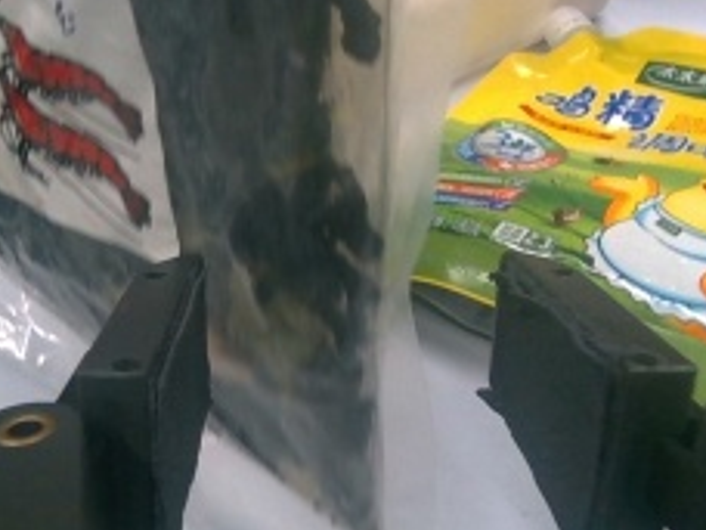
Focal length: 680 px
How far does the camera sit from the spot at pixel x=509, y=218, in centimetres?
It's about 21.7cm away.

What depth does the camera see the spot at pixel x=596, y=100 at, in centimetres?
The spot at pixel x=596, y=100 sits about 28.6cm away.

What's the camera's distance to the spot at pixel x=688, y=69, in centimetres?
28.8cm.

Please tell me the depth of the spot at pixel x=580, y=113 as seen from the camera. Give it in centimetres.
The camera is 28.4cm from the spot at pixel x=580, y=113.

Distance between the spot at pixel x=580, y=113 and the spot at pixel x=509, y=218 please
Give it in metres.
approx 0.093m

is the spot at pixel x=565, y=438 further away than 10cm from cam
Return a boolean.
False

